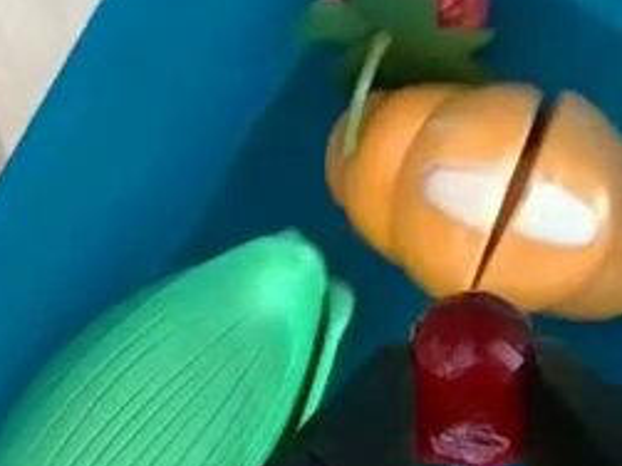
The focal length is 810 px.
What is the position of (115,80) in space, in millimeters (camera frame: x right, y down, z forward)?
(-29, -23, 123)

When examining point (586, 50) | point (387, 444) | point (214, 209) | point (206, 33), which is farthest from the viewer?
point (214, 209)

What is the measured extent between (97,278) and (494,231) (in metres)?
0.079

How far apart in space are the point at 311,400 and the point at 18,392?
0.058 m

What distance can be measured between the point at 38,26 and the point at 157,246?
0.057 metres

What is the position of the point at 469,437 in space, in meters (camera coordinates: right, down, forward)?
(0.019, 0.025, 0.096)

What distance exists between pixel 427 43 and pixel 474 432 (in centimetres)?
7.3

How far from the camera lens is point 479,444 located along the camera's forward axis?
0.315ft

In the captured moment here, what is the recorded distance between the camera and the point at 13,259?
0.133 metres

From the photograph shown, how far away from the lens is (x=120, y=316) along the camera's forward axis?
0.503 ft

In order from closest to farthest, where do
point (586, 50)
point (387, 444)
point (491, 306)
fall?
1. point (387, 444)
2. point (491, 306)
3. point (586, 50)

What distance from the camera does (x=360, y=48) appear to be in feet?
0.479

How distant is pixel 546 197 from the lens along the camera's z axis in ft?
0.435

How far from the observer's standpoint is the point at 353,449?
7.3cm

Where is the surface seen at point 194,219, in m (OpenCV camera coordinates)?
(-0.025, -0.003, 0.181)

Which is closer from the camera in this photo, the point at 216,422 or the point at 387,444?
the point at 387,444

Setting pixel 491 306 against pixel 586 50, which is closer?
pixel 491 306

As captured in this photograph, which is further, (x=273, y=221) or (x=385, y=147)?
(x=273, y=221)

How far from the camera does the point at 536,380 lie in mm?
90

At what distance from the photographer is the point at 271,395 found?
148mm

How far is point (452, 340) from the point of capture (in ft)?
0.317

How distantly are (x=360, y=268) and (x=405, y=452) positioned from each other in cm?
10.1

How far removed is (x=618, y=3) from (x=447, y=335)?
0.091 m
